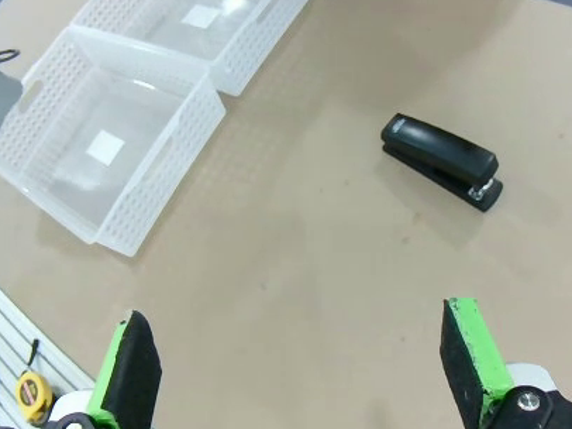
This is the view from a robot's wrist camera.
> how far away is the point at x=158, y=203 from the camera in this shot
around 20.8 inches
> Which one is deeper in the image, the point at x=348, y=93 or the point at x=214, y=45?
the point at x=214, y=45
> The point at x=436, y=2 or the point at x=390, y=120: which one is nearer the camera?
the point at x=390, y=120
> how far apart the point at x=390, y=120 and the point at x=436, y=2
around 7.8 inches
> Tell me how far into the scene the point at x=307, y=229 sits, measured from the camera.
around 18.9 inches
